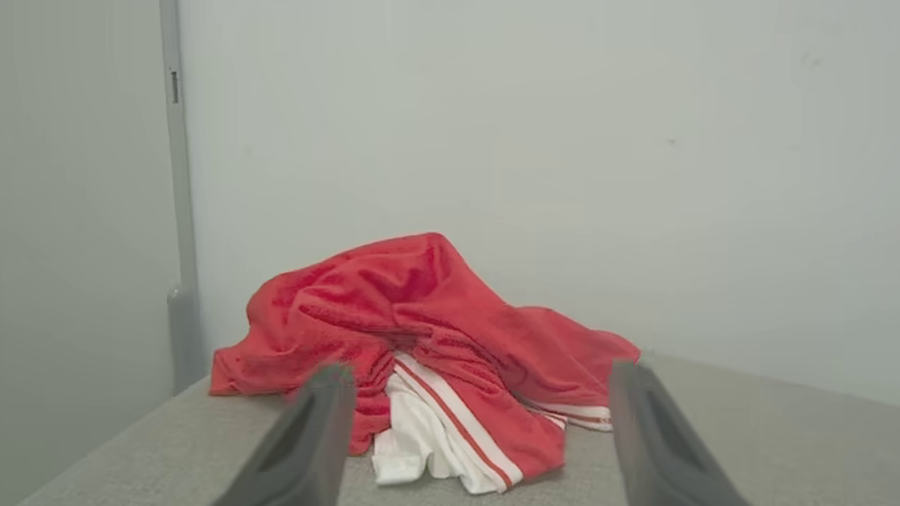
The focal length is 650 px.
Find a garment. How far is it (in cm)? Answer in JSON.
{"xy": [481, 371], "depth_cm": 37.6}
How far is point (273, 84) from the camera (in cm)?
76.0
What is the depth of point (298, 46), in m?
0.734
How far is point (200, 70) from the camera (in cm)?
77.8
